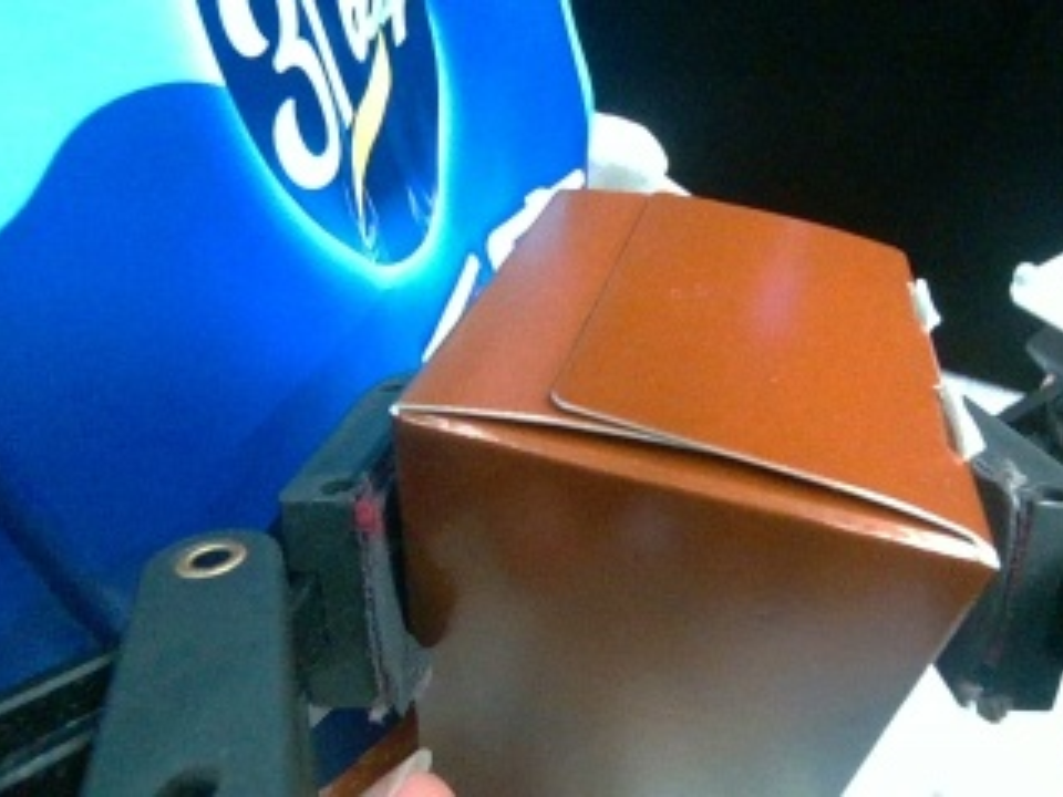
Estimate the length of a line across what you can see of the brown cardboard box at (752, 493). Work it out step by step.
True size: about 5.8 cm
Edge pixels: (403, 493), (974, 493)
Apparent size = 974 - 403 = 571 px
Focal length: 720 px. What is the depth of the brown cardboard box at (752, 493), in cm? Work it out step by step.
Depth = focal length * true size / apparent size = 720 * 5.8 / 571 = 7.3 cm
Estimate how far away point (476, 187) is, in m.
0.137
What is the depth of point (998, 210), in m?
0.753
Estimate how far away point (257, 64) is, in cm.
7.8
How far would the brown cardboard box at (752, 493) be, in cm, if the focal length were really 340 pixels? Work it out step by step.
Depth = focal length * true size / apparent size = 340 * 5.8 / 571 = 3.5 cm
